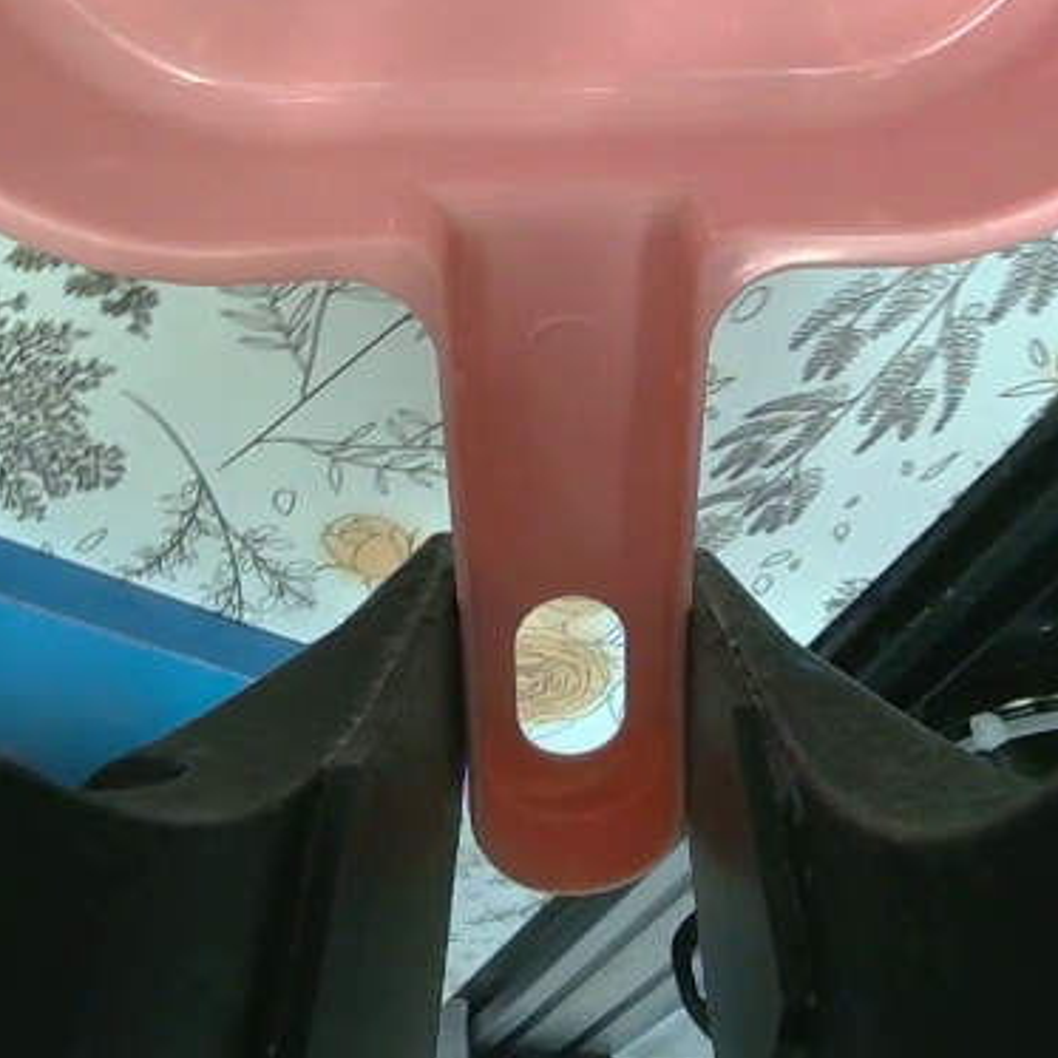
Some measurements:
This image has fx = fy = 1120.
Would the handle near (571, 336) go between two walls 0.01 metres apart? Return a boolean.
False

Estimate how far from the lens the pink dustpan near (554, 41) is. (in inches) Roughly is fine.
5 inches, roughly.

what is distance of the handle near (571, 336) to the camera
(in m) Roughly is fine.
I'd say 0.11 metres.

